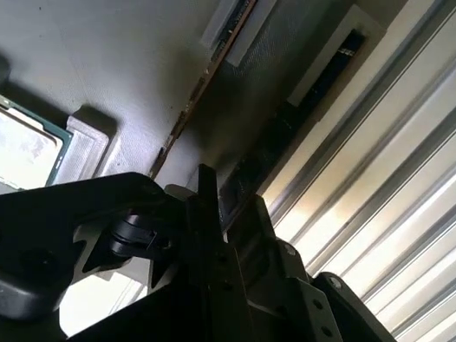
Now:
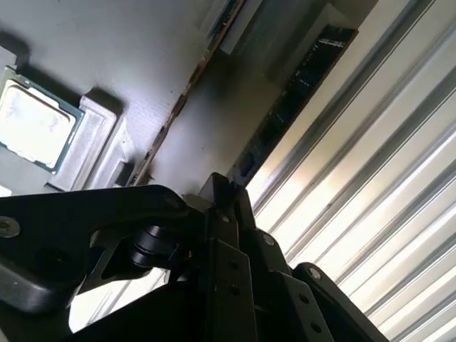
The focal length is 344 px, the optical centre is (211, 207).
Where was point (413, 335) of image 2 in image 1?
out of view
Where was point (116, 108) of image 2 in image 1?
[108, 128]
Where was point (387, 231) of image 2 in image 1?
[408, 254]
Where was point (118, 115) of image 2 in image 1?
[111, 136]
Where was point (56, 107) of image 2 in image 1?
[41, 129]
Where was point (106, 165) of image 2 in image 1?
hidden
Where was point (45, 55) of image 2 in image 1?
[27, 71]
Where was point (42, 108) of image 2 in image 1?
[24, 130]
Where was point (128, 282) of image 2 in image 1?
hidden
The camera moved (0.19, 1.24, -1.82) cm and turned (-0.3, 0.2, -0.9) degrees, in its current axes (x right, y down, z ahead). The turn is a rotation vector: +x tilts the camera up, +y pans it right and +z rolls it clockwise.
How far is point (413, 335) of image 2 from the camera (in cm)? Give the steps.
Same point in image 1: out of view, so can't triangulate
Depth by eye ≈ 25.5 cm
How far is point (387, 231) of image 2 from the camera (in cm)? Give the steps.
Same point in image 1: (408, 254)
Lens distortion: small
Corrected for the turn = (408, 254) rotated by (0.3, -0.2, 0.9) degrees = (406, 255)
Shift in y = 255 - 231 = 24 px
Pixels from centre = 255 - 207 = 48 px
Depth = (focal length × move down - pixels from centre × move ahead) / shift = (344 × 1.24 - 48 × (-1.82)) / 24 = (426.56 - (-87.36)) / 24 = 513.92 / 24 = 21.4 cm
